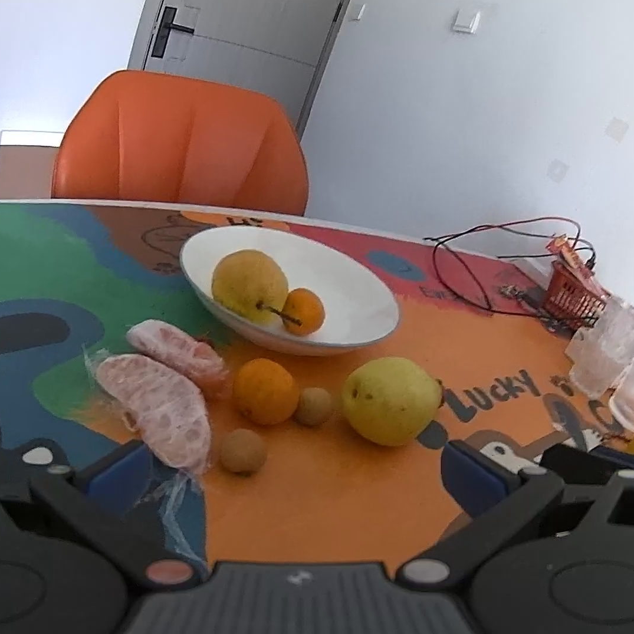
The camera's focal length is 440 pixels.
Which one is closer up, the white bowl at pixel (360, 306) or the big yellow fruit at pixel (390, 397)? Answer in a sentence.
The nearer to the camera, of the white bowl at pixel (360, 306) and the big yellow fruit at pixel (390, 397), is the big yellow fruit.
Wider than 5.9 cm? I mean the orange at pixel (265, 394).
No.
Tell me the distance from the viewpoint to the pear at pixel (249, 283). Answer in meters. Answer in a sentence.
Measured from the camera, the pear at pixel (249, 283) is 0.317 m away.
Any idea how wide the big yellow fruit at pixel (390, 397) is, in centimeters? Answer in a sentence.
The width across the big yellow fruit at pixel (390, 397) works out to 6.0 cm.
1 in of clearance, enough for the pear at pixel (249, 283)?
No.
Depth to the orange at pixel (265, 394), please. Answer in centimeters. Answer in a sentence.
The range from the camera to the orange at pixel (265, 394) is 26.6 cm.
